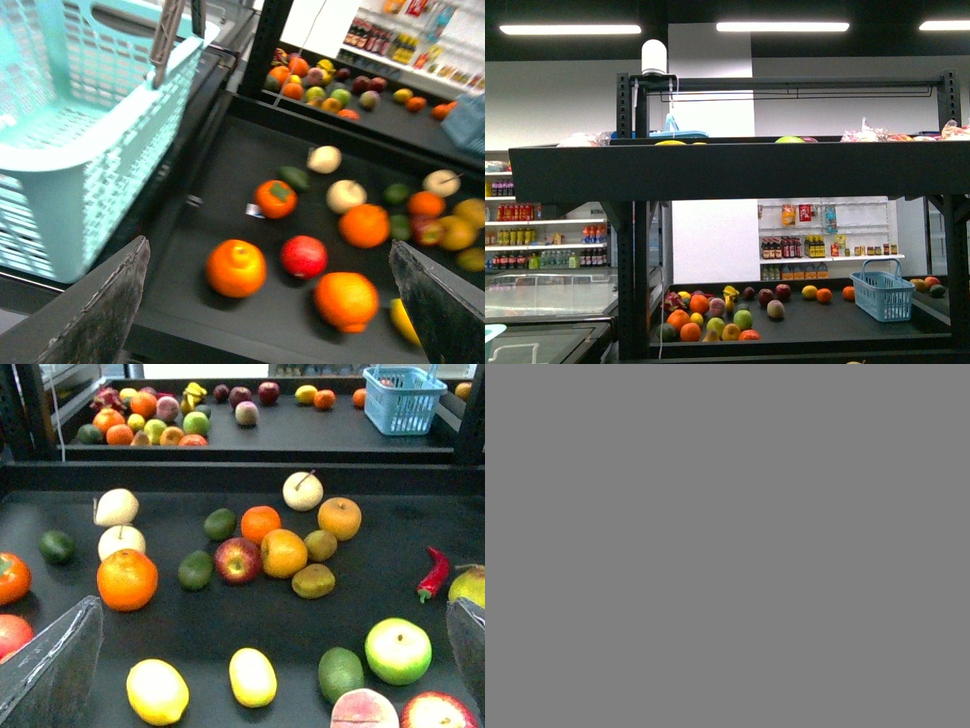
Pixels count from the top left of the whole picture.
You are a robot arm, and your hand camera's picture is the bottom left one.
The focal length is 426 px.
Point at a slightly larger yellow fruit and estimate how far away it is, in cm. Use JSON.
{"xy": [156, 689], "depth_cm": 50.2}
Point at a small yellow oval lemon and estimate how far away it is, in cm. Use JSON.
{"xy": [253, 678], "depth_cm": 53.0}
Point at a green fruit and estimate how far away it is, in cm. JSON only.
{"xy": [341, 673], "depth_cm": 52.5}
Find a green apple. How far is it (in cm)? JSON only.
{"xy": [398, 649], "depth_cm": 54.1}
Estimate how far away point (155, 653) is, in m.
0.616
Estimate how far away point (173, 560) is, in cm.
79.6
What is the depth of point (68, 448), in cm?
111.0
